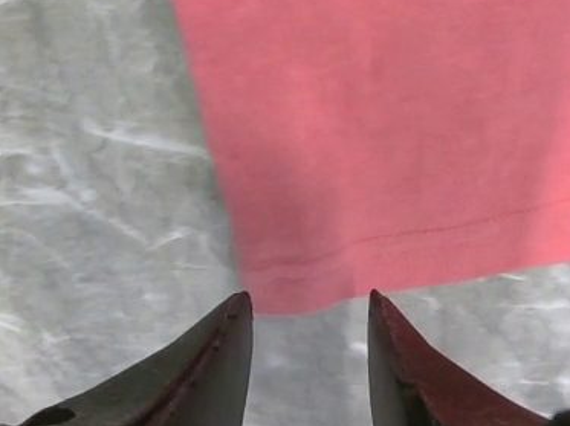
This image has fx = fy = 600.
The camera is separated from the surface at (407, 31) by 13.8 centimeters.
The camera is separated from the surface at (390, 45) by 14.0 centimeters.
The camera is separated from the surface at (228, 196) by 16.0 centimeters.
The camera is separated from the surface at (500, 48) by 14.2 centimeters.
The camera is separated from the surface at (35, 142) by 14.9 centimeters.
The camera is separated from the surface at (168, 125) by 14.9 centimeters.
